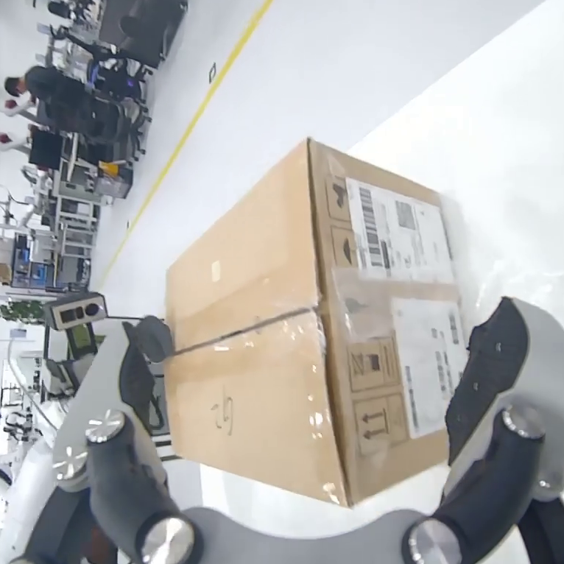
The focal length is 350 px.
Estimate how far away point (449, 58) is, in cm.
106.8
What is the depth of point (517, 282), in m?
0.281
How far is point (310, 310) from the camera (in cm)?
22.2
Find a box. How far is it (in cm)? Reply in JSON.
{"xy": [313, 373], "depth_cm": 22.0}
